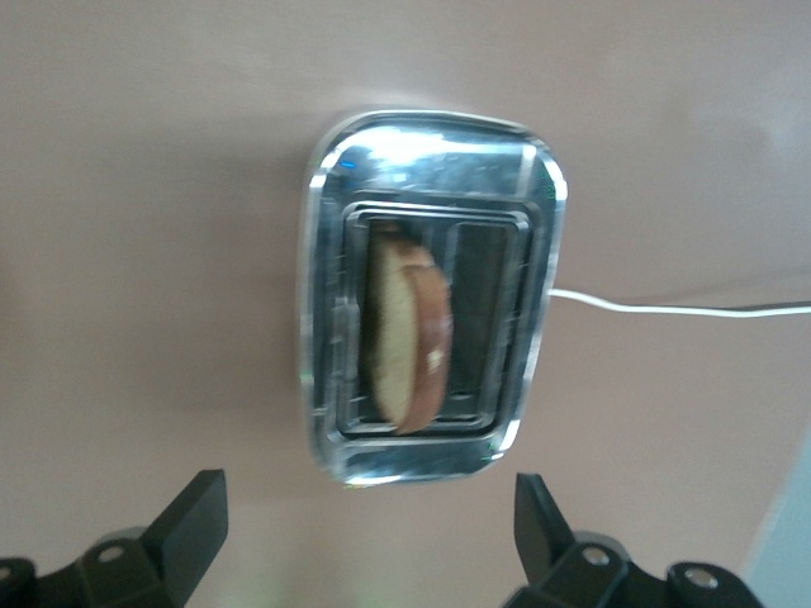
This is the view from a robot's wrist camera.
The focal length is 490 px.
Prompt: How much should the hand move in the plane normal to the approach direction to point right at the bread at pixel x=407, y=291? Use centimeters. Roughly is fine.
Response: The gripper should go 1 cm right and 6 cm up.

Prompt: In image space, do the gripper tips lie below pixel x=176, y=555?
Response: No.

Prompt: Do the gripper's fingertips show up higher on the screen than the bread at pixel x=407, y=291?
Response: No.

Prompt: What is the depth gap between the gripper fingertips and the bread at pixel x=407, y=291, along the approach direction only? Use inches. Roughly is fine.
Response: 4 in more.

